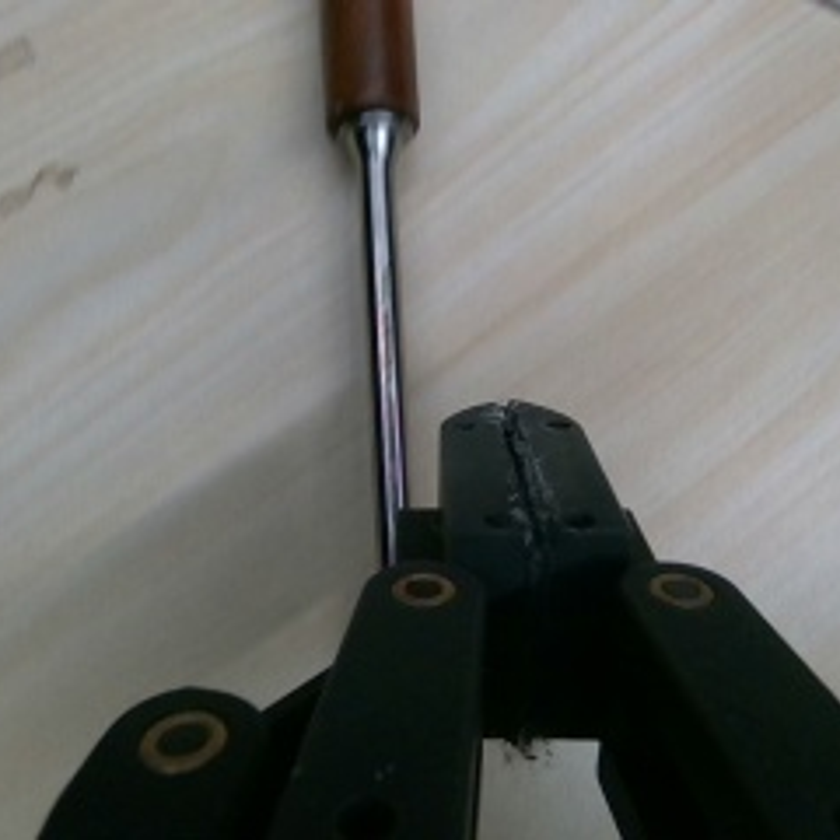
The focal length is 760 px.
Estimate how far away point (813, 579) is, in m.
0.146
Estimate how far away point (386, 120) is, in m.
0.137
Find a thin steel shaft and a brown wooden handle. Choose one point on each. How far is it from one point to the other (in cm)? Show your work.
Thin steel shaft: pixel (372, 131), depth: about 13.8 cm
Brown wooden handle: pixel (358, 54), depth: about 13.7 cm
Offset in the image plane: about 1.4 cm
Depth offset = 13.8 - 13.7 = 0.1 cm
Straight-line distance = sqrt(offset in the image plane^2 + depth offset^2) = sqrt(1.4^2 + 0.1^2) = 1.4 cm
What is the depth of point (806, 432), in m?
0.150
